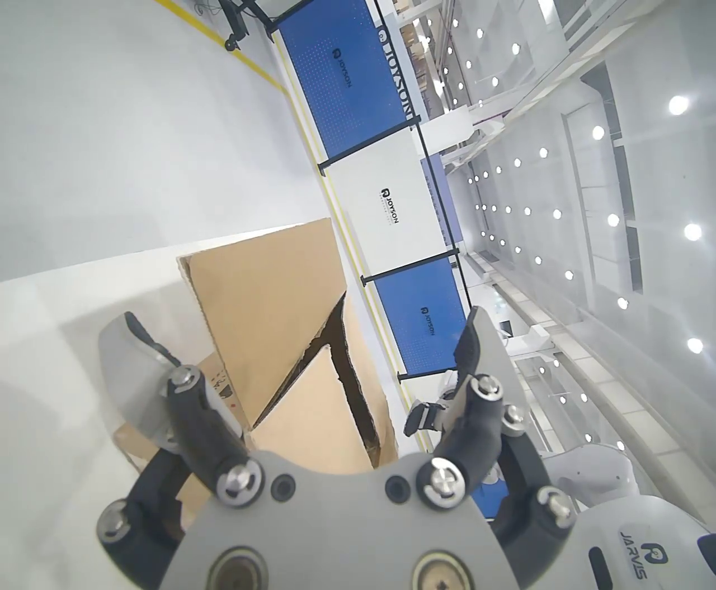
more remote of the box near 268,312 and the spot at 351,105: spot at 351,105
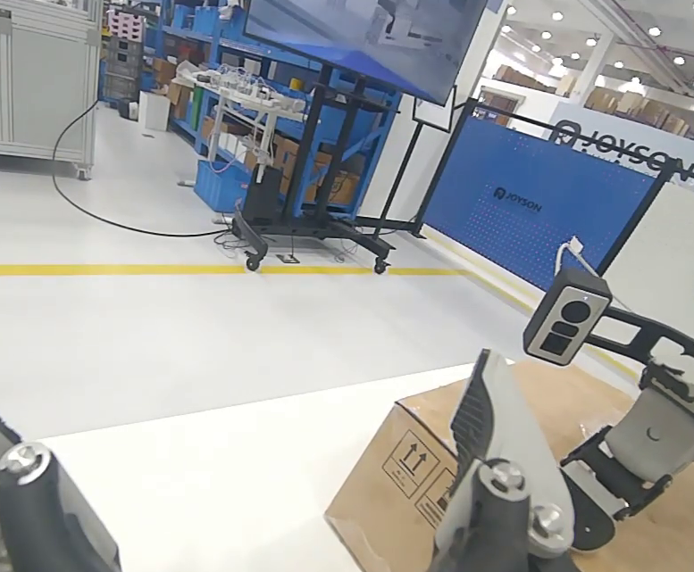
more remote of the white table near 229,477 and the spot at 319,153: spot at 319,153
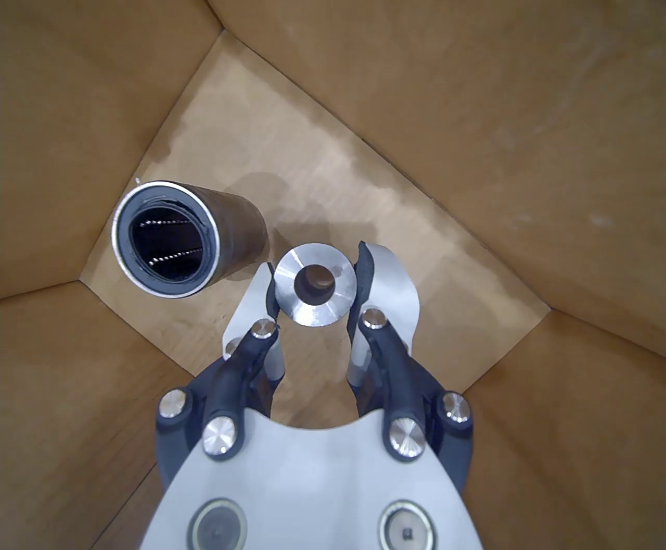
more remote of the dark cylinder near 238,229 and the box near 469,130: dark cylinder
